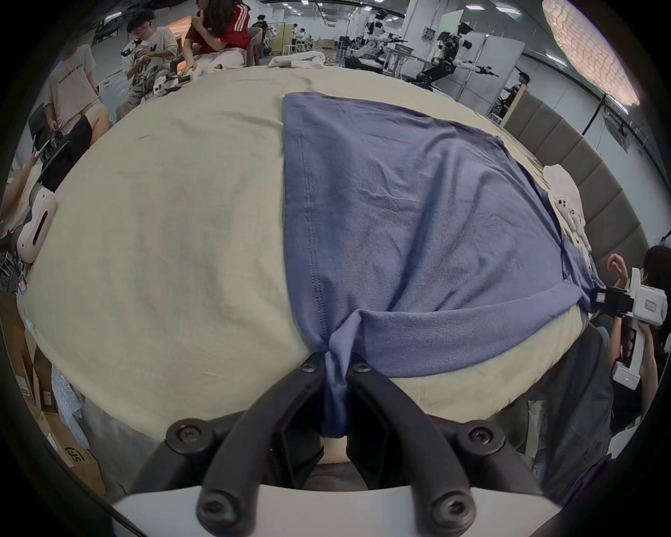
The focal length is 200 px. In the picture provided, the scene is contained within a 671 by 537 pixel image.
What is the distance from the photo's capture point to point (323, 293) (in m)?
0.125

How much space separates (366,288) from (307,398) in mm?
80

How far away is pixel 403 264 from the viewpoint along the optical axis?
147mm

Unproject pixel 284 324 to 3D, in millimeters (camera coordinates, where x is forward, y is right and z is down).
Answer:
(117, -32, 35)

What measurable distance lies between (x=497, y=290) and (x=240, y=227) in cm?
24.1

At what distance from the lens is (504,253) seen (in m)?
0.171

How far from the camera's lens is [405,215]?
16.4cm

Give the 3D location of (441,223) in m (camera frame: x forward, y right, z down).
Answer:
(0.162, 0.097, -0.042)

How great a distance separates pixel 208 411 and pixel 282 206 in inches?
6.17

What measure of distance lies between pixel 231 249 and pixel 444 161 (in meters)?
0.268

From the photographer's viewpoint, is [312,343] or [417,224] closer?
[312,343]

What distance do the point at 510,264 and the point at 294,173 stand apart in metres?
0.252

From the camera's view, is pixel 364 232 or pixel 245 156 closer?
pixel 364 232

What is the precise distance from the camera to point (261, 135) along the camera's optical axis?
192 mm

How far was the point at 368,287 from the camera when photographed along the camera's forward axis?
0.434ft

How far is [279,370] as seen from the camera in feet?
0.345

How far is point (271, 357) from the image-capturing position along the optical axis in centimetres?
10.7

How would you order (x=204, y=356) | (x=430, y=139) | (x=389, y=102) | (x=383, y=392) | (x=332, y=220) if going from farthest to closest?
(x=389, y=102) > (x=430, y=139) > (x=332, y=220) > (x=204, y=356) > (x=383, y=392)

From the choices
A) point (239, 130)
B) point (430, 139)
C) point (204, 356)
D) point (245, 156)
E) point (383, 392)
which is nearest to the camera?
point (383, 392)

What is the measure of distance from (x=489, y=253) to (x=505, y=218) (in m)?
0.094

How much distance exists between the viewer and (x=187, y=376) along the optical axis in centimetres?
9.0

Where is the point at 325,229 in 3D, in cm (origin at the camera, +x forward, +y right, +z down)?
(14.3, -0.8, -2.9)

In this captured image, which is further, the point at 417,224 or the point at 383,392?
the point at 417,224
